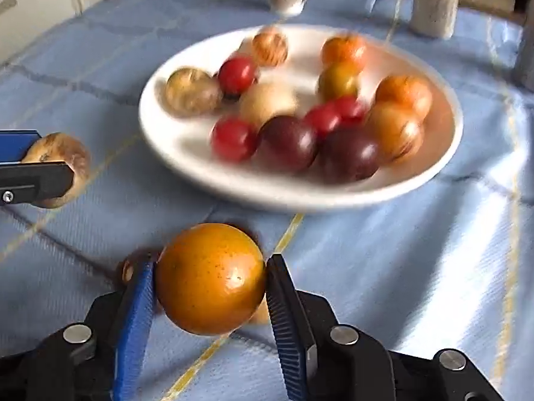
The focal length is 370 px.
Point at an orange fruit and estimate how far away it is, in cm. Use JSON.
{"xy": [211, 283], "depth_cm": 11.4}
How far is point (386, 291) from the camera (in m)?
0.181
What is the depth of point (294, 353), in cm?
8.0
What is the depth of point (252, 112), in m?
0.270
